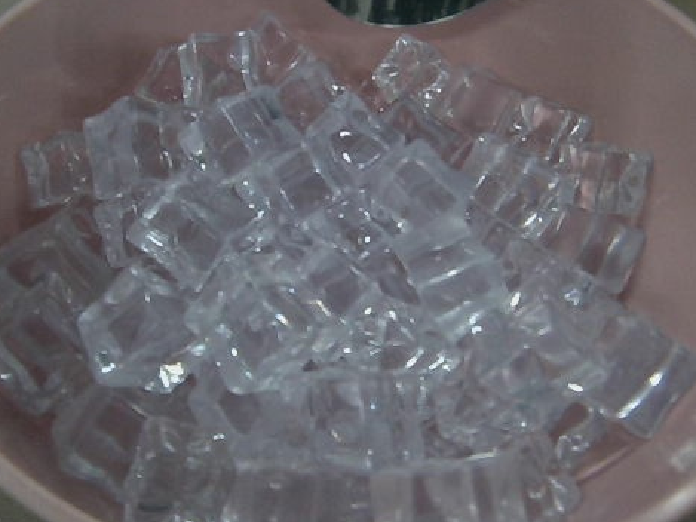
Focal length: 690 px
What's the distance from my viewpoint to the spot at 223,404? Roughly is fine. 15 cm
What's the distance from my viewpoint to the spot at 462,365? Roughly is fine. 16 cm
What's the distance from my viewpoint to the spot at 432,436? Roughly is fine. 16 cm
